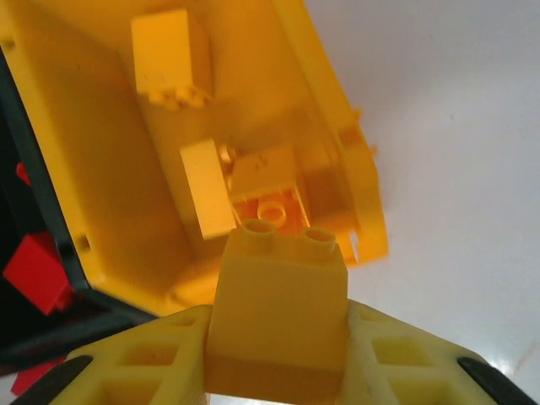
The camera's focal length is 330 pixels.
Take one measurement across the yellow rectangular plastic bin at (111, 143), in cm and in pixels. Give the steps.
Physical span ≈ 12.0 cm
Edges: (47, 167), (340, 88)
Span in pixels = √((340 − 47)² + (167 − 88)²) = 303 px
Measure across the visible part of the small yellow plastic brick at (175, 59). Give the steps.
Physical span ≈ 4.3 cm
Edges: (134, 63), (210, 56)
Span in pixels = √((210 − 134)² + (63 − 56)²) = 76 px
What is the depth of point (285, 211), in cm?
15.6
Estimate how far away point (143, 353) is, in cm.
7.2
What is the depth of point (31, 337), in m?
0.19
